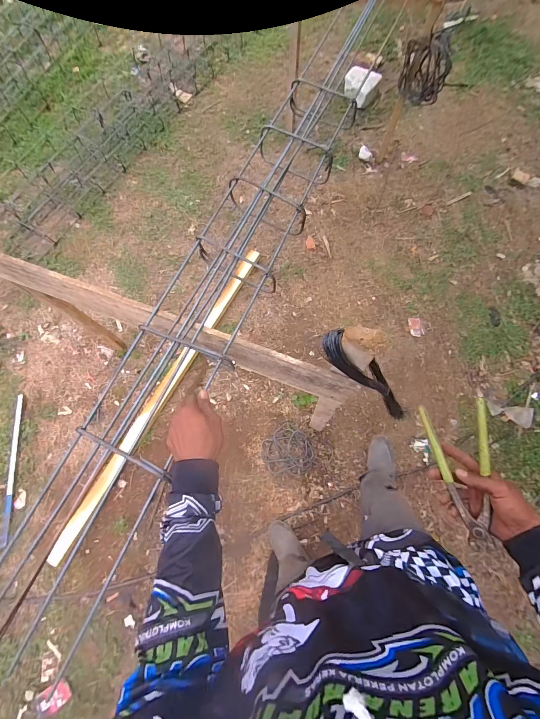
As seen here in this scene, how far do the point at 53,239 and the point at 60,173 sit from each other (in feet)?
1.249

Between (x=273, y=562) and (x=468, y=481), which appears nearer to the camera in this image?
(x=468, y=481)

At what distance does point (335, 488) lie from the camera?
4.236 feet

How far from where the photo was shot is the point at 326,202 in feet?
5.703

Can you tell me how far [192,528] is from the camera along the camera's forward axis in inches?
15.14

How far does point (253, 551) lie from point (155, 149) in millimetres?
2115

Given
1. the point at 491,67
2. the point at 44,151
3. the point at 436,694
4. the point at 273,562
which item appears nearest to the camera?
the point at 436,694

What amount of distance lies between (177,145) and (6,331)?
4.485 ft

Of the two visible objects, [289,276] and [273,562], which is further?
[289,276]

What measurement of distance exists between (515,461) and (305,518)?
928 mm

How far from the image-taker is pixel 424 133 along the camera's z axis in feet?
6.085

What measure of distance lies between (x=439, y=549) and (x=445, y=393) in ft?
3.442

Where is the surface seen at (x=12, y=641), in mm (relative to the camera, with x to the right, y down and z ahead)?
(-942, 1033, 1158)

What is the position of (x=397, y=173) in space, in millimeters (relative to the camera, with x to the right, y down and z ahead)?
(720, -1047, 1782)

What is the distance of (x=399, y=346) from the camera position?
1469mm

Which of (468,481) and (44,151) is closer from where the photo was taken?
(468,481)

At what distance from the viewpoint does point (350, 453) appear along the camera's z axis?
1.328m

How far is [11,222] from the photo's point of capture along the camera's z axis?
166.1 centimetres

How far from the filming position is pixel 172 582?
0.350 m

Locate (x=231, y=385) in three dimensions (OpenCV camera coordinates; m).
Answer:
(-0.169, 0.117, 1.410)

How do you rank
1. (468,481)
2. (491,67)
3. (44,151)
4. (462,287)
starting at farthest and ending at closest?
1. (491,67)
2. (44,151)
3. (462,287)
4. (468,481)

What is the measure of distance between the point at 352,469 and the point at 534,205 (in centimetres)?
171.3

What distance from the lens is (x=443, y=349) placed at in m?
1.484
